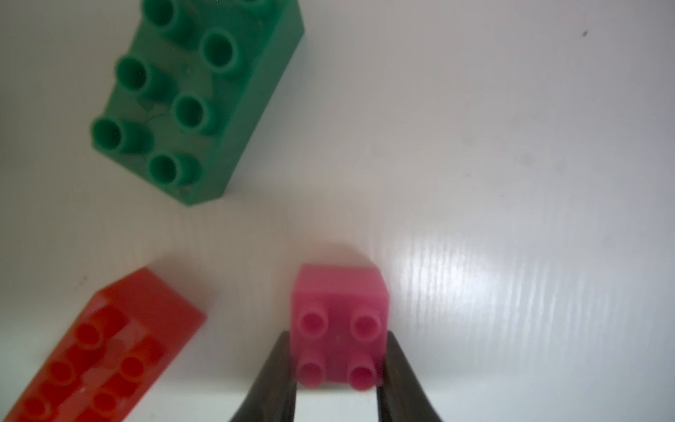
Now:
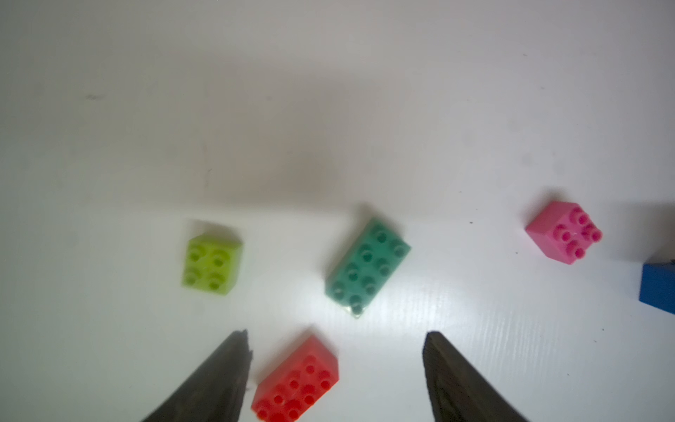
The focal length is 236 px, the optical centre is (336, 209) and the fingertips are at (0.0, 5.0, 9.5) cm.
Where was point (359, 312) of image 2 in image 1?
[177, 177]
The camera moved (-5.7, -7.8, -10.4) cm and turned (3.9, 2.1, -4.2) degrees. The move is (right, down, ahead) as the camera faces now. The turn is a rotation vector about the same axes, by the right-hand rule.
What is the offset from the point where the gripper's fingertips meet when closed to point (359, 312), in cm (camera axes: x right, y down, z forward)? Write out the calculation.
In image 1: (177, 177)
Lens distortion: small
With the camera's turn undone = (177, 177) rotated by (-3.9, -2.1, 4.2) degrees = (168, 181)
Shift in x = 168 − 359 = -191 px
Pixels from centre = 168 − 336 = -168 px
Depth = (focal length × move right − pixels from centre × move ahead) / shift = (236 × (-5.7) − (-168) × (-10.4)) / (-191) = (-1345.2 − 1747.2) / (-191) = -3092.4 / (-191) = 16.2 cm
Right of the camera ≈ 1.6 cm
Down from the camera ≈ 6.6 cm
From the fingertips = (right, down, depth) − fingertips = (1.6, 6.6, 16.2) − (0.0, 5.0, 9.5) = (1.6, 1.6, 6.7) cm
Between the fingers? no
